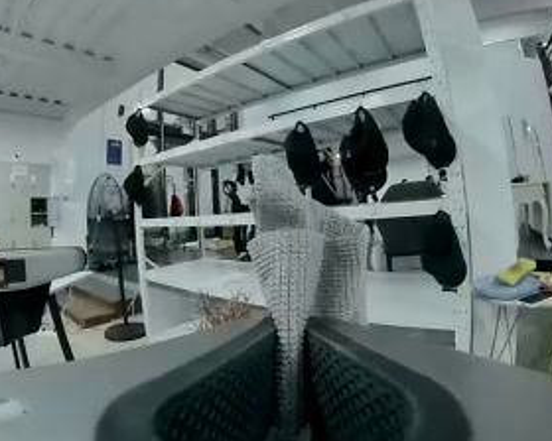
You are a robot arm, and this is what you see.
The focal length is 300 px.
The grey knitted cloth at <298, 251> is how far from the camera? Around 11 cm
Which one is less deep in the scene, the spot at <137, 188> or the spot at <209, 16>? The spot at <137, 188>
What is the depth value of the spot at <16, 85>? Around 312 cm
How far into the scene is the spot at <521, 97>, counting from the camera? Around 261 cm
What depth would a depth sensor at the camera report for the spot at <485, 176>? Around 113 cm
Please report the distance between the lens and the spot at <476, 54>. Around 113 cm
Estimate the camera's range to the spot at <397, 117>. Around 122 cm
